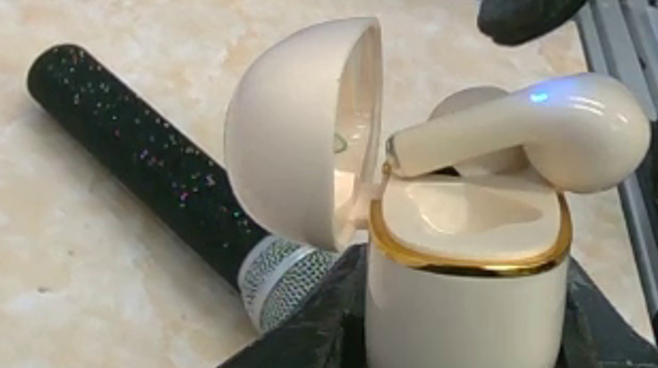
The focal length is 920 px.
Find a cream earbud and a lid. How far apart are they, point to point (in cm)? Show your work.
Cream earbud: pixel (578, 124), depth: about 9.6 cm
Lid: pixel (301, 124), depth: about 9.5 cm
Difference in the image plane: about 2.9 cm
Depth difference = 9.6 - 9.5 = 0.1 cm
Straight-line distance = sqrt(difference in the image plane^2 + depth difference^2) = sqrt(2.9^2 + 0.1^2) = 2.9 cm
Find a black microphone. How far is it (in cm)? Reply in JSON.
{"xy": [113, 124], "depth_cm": 47.0}
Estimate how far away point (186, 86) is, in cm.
56.4
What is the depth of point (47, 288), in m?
0.418
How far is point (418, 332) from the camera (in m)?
0.093
